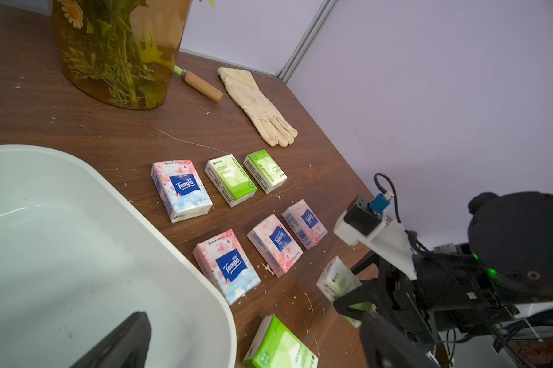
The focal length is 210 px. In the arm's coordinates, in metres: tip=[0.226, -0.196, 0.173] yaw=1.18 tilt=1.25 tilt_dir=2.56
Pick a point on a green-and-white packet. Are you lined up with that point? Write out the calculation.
Green-and-white packet: at (338, 280)
Spot straight below the gripper: (177, 358)
Offset right in the image ≈ 0.179 m
Offset up in the image ≈ 0.086 m
Image right, in the arm's axes = (cos(yaw), sin(yaw)) = (cos(1.18), sin(1.18)) = (0.381, 0.925)
Image up, in the arm's axes = (-sin(yaw), cos(yaw)) = (-0.925, 0.381)
Move = offset right · image right + offset up · image up = 0.179 · (0.381, 0.925) + 0.086 · (-0.925, 0.381) = (-0.011, 0.198) m
Target = tip + move = (0.226, -0.196) + (-0.011, 0.198) = (0.215, 0.002) m
Distance to move = √((-0.011)² + 0.198²) = 0.198 m
Lined up (within 0.02 m)? 0.198 ≥ 0.02, so no
